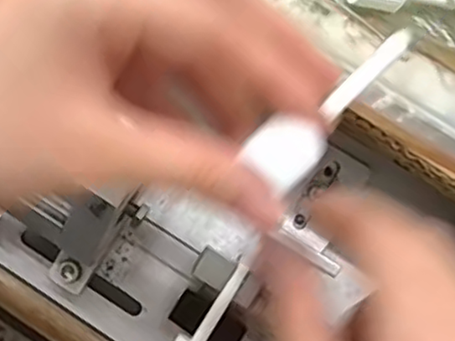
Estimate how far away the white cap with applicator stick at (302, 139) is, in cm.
20.2
